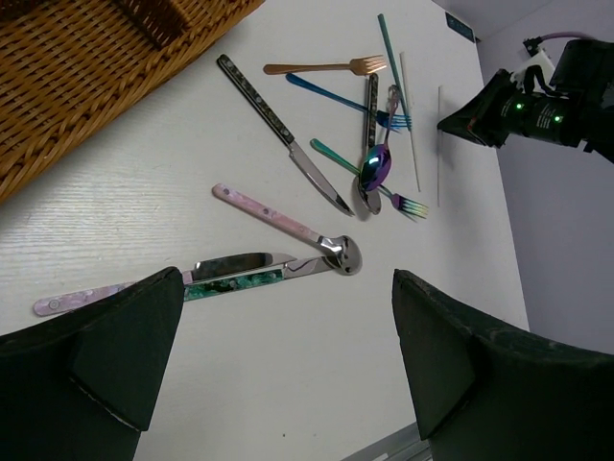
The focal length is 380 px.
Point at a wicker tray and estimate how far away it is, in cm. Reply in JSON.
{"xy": [78, 61], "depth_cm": 30.0}
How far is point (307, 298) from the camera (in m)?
0.41
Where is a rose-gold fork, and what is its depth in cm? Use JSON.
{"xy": [363, 66], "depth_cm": 53.7}
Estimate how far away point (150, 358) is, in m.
0.12
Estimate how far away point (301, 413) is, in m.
0.38
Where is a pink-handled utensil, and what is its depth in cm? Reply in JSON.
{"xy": [342, 247], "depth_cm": 44.8}
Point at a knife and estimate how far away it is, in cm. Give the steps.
Position in the image: (299, 157)
Endpoints: (221, 56), (343, 212)
Apparent span = sqrt((343 - 221)**2 + (212 - 56)**2) = 198 px
Actual span ~ 22.2 cm
Distance from the camera = focal length * actual span / apparent span = 380 * 22.2 / 198 = 42.6 cm
